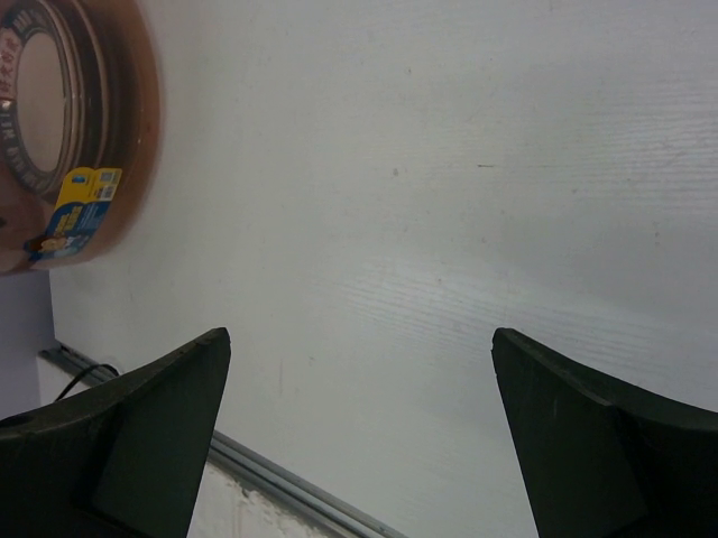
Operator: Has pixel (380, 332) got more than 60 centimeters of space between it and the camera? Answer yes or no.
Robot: no
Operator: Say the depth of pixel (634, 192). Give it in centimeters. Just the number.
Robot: 21.4
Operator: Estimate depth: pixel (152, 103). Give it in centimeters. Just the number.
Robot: 44.5
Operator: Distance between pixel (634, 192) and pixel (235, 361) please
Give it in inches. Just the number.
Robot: 13.9
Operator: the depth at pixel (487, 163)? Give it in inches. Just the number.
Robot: 10.0
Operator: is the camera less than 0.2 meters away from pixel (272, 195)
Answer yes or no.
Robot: no
